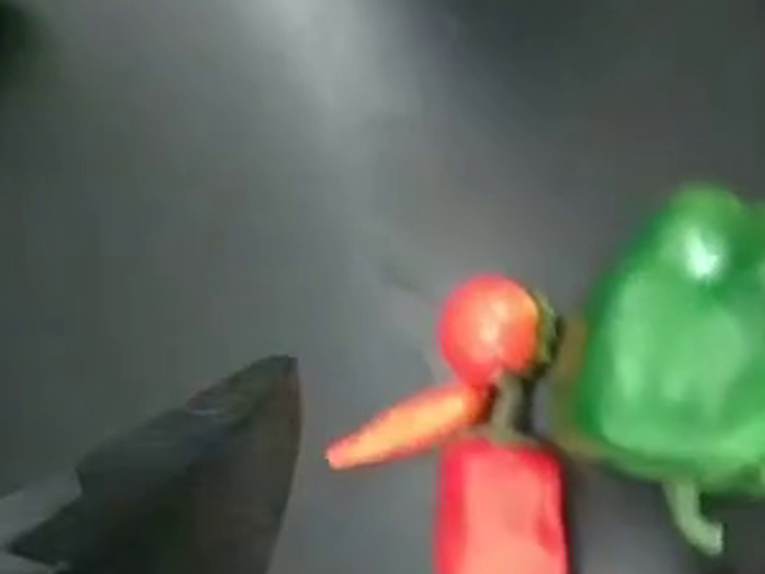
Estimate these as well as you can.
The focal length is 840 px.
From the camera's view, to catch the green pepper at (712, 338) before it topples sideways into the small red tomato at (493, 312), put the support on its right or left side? left
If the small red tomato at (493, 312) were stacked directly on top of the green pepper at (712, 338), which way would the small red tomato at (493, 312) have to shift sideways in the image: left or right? right
